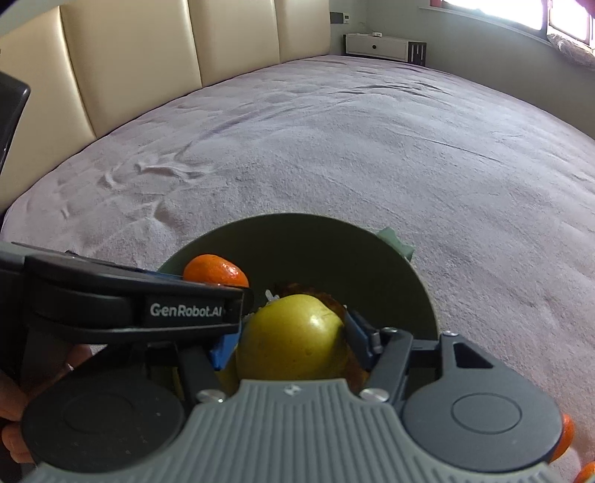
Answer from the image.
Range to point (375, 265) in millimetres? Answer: 185 millimetres
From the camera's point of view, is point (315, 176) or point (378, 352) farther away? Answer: point (315, 176)
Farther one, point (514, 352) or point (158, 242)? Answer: point (158, 242)
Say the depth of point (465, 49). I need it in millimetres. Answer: 1243 millimetres
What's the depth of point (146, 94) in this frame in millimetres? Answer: 744 millimetres
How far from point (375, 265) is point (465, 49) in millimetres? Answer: 2057 millimetres
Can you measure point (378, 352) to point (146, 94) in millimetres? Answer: 1015 millimetres
